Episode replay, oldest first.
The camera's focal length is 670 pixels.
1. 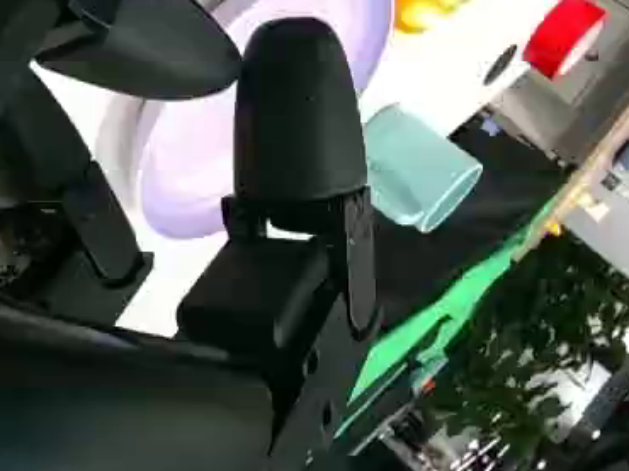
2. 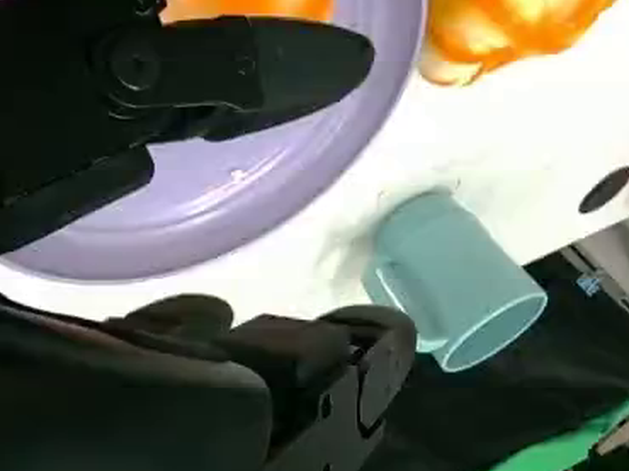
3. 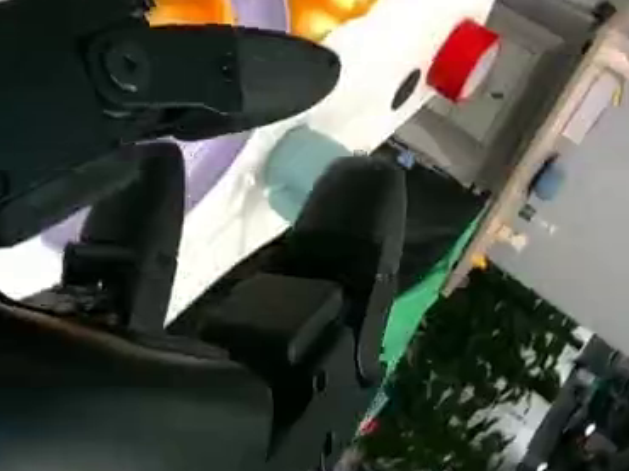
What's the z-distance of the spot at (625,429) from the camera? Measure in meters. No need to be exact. 4.4 meters
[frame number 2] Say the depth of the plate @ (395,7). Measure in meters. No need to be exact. 0.3 meters
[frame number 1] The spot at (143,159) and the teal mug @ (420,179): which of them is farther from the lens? the teal mug @ (420,179)
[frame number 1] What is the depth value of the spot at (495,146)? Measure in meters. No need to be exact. 1.3 meters
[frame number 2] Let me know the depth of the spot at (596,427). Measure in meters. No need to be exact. 1.0 meters
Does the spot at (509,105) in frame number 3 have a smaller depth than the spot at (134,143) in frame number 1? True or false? false
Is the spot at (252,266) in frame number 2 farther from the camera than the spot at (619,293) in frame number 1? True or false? false
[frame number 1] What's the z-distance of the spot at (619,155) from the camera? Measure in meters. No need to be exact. 2.3 meters
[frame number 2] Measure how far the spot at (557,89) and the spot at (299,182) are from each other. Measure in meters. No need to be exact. 0.2 meters
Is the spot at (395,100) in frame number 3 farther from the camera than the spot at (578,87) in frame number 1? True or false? false
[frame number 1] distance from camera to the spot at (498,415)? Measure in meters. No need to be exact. 4.1 meters
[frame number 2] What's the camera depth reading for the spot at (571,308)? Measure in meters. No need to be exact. 1.0 meters
